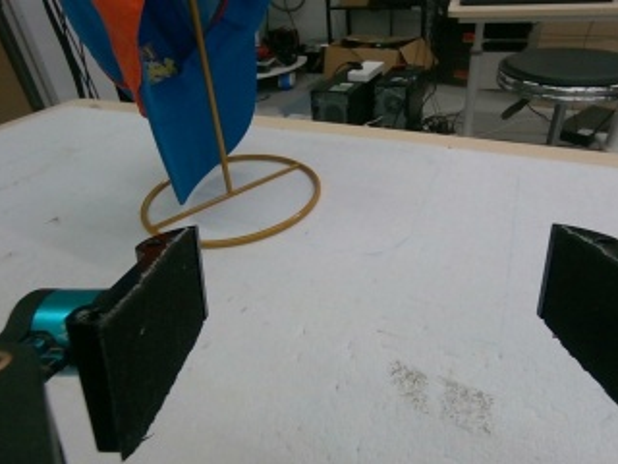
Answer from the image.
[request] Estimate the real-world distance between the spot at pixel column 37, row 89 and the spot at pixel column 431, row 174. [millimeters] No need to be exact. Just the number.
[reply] 2045
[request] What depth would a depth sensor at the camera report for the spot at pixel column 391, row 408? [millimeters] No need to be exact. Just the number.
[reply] 199
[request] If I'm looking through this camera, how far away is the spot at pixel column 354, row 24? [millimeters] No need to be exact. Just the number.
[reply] 3318
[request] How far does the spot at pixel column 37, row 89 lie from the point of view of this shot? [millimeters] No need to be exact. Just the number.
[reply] 1869
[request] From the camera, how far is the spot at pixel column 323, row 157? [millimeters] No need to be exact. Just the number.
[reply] 440
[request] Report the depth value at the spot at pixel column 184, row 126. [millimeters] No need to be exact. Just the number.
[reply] 337
